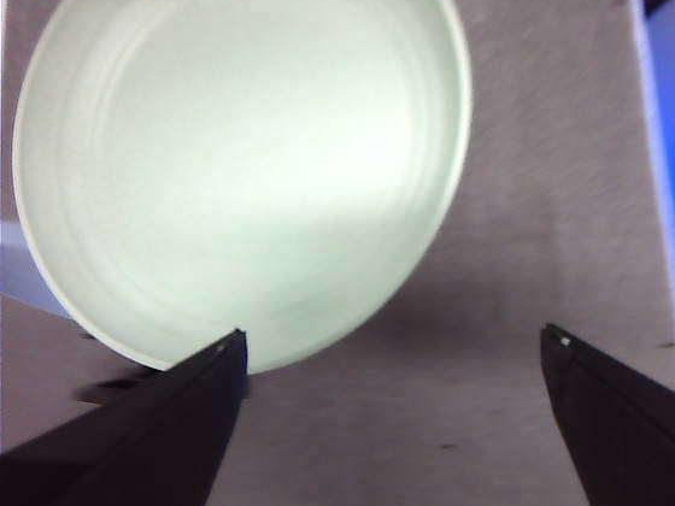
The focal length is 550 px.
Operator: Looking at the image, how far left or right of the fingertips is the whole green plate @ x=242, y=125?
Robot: It's 7.1 centimetres to the left.
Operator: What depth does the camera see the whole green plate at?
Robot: The depth is 25.5 centimetres.
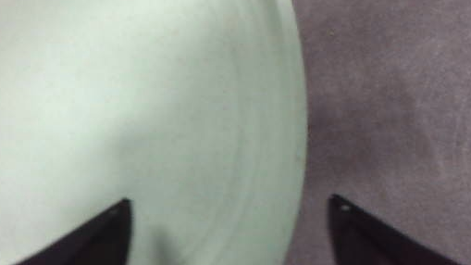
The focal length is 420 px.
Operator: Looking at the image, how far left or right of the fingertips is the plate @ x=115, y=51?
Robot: It's 4.3 centimetres to the left.
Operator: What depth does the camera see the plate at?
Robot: The depth is 15.9 centimetres.
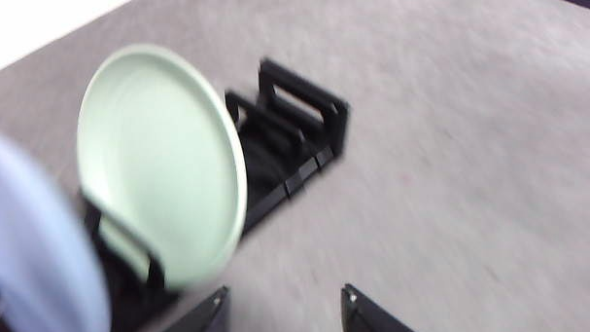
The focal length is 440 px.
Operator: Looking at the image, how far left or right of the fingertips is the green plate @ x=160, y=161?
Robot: It's 11.0 centimetres to the left.
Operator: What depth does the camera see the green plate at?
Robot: The depth is 38.6 centimetres.
